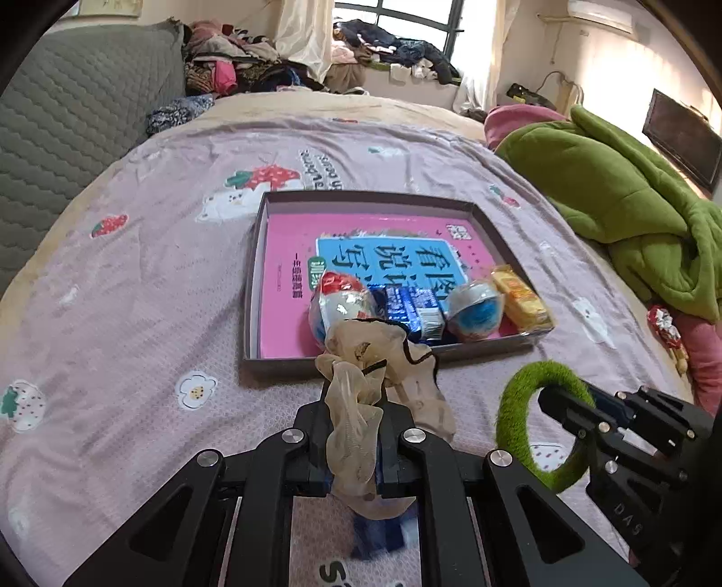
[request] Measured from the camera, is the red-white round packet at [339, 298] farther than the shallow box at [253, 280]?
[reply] No
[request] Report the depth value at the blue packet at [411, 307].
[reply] 23.6 centimeters
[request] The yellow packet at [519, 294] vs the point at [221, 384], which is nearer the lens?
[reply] The point at [221, 384]
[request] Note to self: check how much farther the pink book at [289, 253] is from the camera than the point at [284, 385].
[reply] 8.5 centimeters
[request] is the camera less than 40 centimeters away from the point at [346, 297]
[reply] Yes
